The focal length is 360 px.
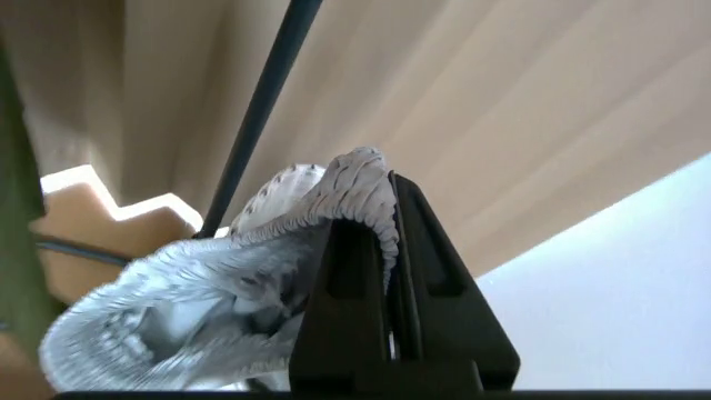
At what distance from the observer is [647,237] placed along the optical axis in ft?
2.299

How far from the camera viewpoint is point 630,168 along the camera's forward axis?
2.197 ft

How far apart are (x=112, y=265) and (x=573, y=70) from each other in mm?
944

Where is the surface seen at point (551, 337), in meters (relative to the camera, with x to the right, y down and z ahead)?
(0.450, 0.310, 0.821)

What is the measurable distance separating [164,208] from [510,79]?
0.788m

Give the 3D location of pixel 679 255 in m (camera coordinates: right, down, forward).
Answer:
(0.590, 0.096, 0.650)

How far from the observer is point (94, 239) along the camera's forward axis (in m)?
0.756

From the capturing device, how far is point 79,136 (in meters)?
0.715

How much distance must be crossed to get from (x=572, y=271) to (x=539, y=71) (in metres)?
0.482

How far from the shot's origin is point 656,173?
26.17 inches

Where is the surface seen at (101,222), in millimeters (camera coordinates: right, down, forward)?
(-553, 45, 775)

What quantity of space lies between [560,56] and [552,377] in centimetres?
67.2

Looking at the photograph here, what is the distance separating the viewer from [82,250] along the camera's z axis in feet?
2.379

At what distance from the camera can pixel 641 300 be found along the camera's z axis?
687 millimetres

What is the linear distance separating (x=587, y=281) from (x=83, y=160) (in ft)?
3.667

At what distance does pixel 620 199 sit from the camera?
0.723m

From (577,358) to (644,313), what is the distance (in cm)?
16.5

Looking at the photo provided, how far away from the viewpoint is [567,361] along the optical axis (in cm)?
77.8
